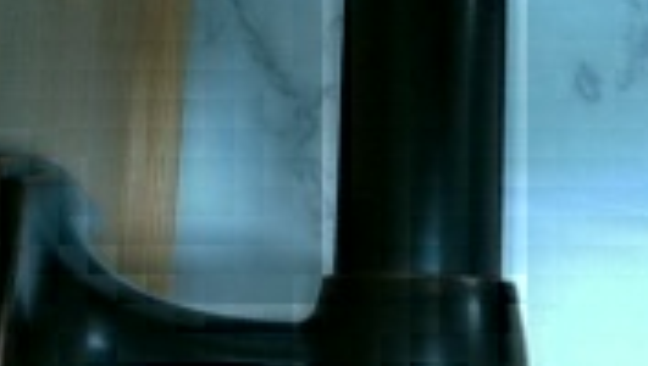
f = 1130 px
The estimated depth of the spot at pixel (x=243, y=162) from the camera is 22.5 cm.
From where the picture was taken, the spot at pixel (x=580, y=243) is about 22.0 cm away.
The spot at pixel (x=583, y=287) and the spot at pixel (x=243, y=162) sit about 7.1 cm from each other.
